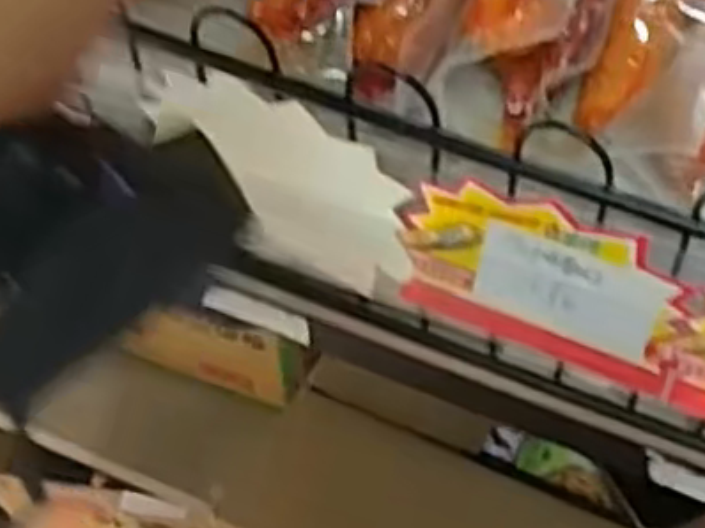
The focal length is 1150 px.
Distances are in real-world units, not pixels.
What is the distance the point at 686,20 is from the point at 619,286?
0.104 m

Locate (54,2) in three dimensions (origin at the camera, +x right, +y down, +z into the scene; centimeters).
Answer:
(-5.5, -4.9, 21.9)

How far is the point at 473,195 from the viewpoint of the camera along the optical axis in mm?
385

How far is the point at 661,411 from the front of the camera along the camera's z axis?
45.5 cm

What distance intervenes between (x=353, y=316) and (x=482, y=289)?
109 mm

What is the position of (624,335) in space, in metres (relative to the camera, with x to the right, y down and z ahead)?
(0.093, 0.025, 0.387)

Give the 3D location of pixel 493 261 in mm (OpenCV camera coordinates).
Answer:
(49, -1, 396)

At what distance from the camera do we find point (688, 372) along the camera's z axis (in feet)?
1.263

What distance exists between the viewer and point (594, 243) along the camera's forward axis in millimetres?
373

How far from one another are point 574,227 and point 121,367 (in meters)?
0.484

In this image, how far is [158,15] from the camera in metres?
0.462

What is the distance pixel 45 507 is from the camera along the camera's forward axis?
105.2 centimetres

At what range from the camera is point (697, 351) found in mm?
378

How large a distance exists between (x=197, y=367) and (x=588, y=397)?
39.5 cm

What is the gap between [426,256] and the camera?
15.98 inches

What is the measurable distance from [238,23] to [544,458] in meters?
0.433

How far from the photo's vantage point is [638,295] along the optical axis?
1.233 feet
